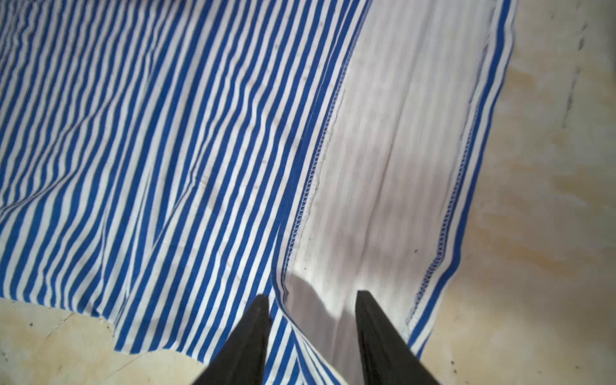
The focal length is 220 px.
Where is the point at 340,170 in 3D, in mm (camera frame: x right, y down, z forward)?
(24, -13, 161)

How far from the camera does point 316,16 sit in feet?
0.568

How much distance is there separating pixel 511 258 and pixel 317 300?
0.136m

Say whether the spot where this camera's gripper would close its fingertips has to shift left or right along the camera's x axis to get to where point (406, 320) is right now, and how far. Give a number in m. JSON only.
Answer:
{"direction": "right", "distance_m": 0.067}

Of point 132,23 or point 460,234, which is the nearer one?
point 460,234

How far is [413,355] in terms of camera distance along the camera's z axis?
0.212 feet

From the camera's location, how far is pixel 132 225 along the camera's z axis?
17.1cm

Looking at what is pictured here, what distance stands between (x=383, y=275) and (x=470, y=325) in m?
0.064

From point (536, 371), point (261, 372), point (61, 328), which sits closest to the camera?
point (261, 372)

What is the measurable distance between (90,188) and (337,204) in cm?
20.2

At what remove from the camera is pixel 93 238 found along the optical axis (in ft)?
0.568

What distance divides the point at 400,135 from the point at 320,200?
7.5 cm

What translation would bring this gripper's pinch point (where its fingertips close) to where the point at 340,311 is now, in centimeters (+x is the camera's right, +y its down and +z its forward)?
(2.2, 3.0, 5.8)

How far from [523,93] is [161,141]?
27.7cm

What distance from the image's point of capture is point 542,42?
15.7 cm

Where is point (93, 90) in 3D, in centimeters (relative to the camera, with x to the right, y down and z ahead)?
(-18.4, -7.9, 18.4)

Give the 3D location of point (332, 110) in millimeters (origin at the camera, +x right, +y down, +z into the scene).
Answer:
(19, -57, 166)

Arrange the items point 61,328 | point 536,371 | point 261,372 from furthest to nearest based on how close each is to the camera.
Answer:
point 61,328
point 536,371
point 261,372

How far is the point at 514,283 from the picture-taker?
146mm

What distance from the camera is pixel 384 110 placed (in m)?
0.163

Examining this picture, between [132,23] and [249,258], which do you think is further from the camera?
[132,23]

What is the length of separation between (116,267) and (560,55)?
0.365 metres

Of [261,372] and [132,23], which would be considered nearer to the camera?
[261,372]

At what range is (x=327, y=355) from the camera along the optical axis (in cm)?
15.2

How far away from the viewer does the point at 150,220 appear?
170 millimetres

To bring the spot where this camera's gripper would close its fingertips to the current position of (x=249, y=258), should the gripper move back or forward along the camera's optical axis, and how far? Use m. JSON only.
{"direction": "forward", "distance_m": 0.067}

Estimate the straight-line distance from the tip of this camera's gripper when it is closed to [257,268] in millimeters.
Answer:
76
